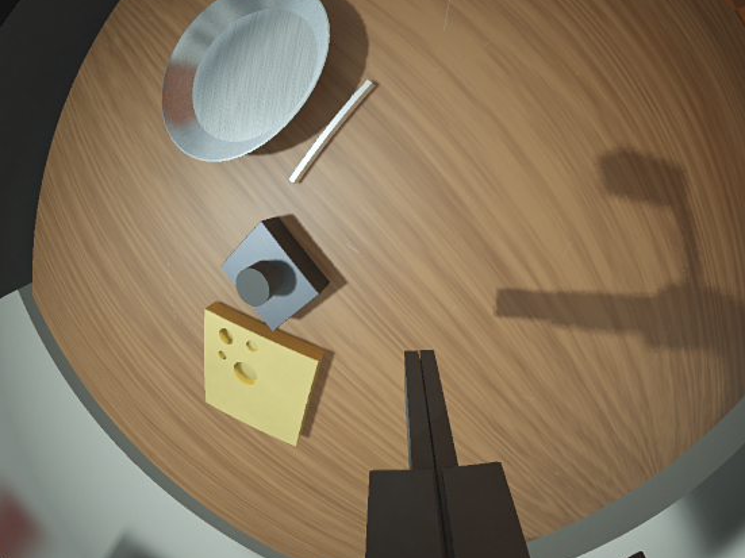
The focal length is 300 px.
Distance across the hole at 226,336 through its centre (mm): 15mm
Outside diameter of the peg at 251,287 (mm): 25mm
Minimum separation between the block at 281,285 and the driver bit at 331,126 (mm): 27mm
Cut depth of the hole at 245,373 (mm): 8mm
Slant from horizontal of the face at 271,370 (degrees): 0°
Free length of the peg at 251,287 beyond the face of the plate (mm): 19mm
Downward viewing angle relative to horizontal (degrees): 69°
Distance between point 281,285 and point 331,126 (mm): 107mm
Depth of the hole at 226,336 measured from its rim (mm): 8mm
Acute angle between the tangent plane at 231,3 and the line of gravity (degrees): 32°
